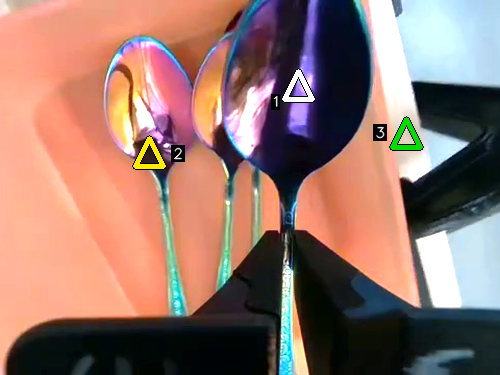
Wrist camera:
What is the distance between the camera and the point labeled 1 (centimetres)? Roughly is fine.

About 9cm.

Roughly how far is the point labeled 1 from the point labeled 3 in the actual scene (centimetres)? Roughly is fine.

About 9cm, straight-line.

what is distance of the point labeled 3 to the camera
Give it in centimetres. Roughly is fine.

The point labeled 3 sits about 16cm away.

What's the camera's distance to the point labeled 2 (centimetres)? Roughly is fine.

14cm.

